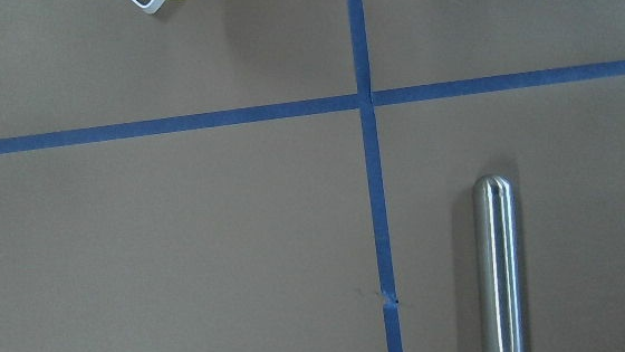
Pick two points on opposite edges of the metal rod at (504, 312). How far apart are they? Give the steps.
Real size ~ 2.5 cm
Opposite edges: (481, 314), (521, 312)
Size in pixels = sqrt((521 - 481)**2 + (314 - 312)**2) = 40 px
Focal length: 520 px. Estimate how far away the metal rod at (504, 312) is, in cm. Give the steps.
Distance = focal length * real size / size in pixels = 520 * 2.5 / 40 = 32.5 cm
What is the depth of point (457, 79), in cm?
34.2
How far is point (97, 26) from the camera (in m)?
0.346
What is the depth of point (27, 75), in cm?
34.8
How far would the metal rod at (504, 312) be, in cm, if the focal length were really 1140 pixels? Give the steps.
Distance = focal length * real size / size in pixels = 1140 * 2.5 / 40 = 71.2 cm
